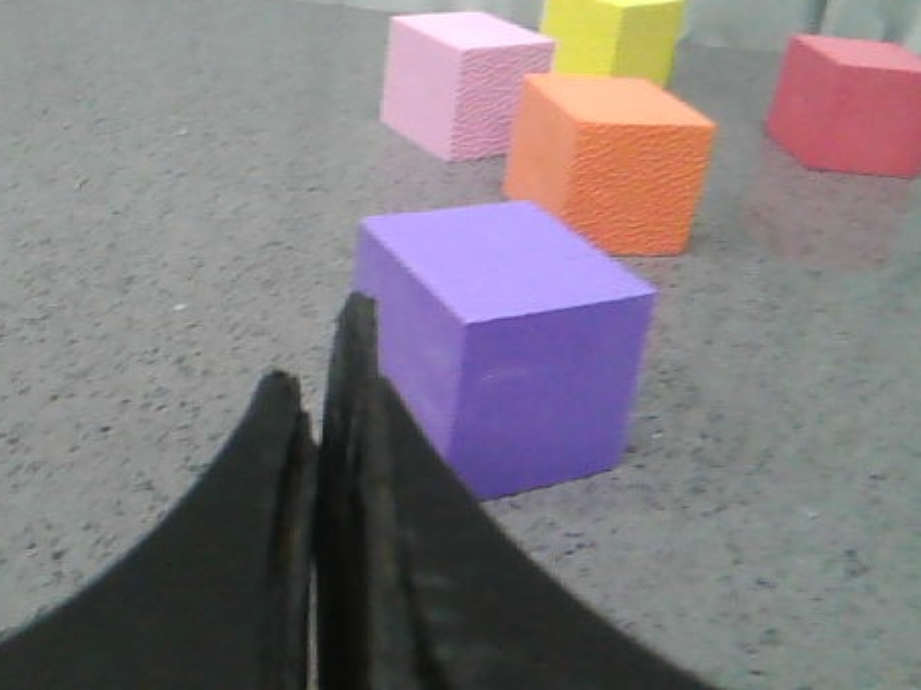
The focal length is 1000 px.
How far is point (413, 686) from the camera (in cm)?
6.5
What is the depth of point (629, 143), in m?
0.398
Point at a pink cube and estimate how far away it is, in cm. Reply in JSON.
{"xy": [454, 66], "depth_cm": 48.3}
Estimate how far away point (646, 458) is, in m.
0.297
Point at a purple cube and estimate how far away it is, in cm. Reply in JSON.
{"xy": [513, 327], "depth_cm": 24.9}
